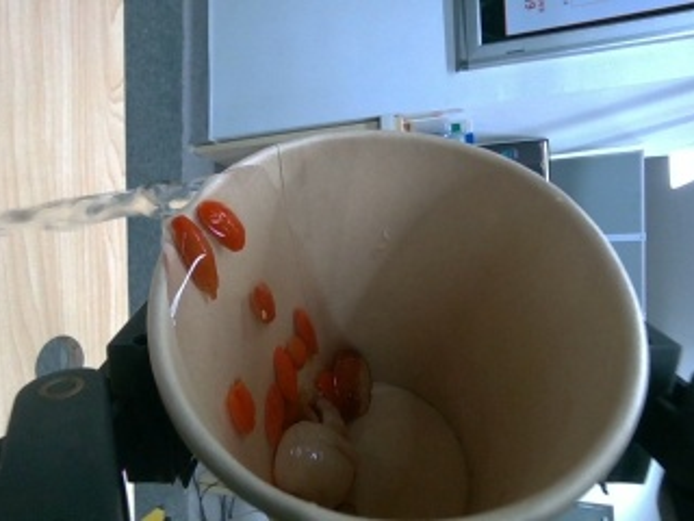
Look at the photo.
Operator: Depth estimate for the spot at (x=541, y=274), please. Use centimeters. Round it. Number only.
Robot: 9
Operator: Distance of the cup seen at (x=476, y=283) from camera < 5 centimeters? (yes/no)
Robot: No.
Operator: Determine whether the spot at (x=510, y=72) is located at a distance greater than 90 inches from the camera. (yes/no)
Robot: No.
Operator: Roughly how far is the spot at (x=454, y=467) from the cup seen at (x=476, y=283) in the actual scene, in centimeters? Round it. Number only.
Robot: 5
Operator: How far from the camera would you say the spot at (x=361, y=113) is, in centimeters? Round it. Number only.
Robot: 145
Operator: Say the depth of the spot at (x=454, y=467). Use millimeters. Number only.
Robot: 126
